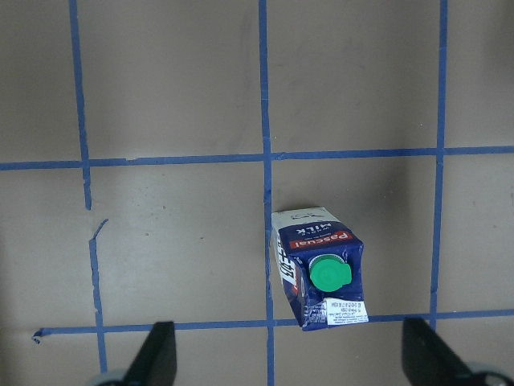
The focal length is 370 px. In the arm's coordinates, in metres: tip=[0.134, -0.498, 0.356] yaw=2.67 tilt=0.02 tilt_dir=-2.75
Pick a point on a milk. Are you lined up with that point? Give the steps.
Milk: pixel (321, 269)
Going straight down, the gripper lands at: (265, 214)
Error right in the image ≈ 0.044 m
Error up in the image ≈ -0.022 m
Image right, in the arm's axes = (cos(yaw), sin(yaw)) = (cos(2.67), sin(2.67)) = (-0.891, 0.454)
Image up, in the arm's axes = (-sin(yaw), cos(yaw)) = (-0.454, -0.891)
Move = error right × image right + error up × image up = 0.044 × (-0.891, 0.454) + (-0.022) × (-0.454, -0.891) = (-0.029, 0.040) m
New position = tip + move = (0.134, -0.498) + (-0.029, 0.040) = (0.105, -0.458) m
Distance to move = √((-0.029)² + 0.040²) = 0.049 m
Lined up (within 0.02 m)? 0.049 ≥ 0.02, so no
